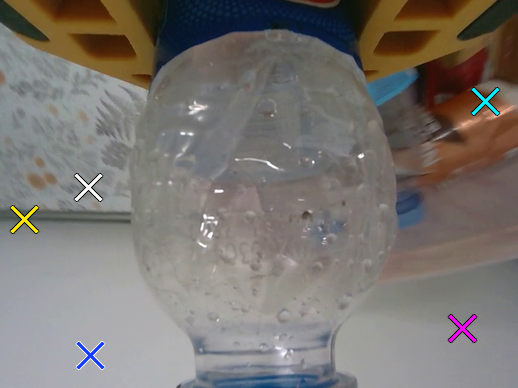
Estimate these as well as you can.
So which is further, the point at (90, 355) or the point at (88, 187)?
the point at (88, 187)
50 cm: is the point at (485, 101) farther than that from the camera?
no
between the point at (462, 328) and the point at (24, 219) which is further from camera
the point at (24, 219)
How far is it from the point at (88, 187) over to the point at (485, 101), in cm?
65.9 cm
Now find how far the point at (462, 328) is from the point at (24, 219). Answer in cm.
93.3 cm
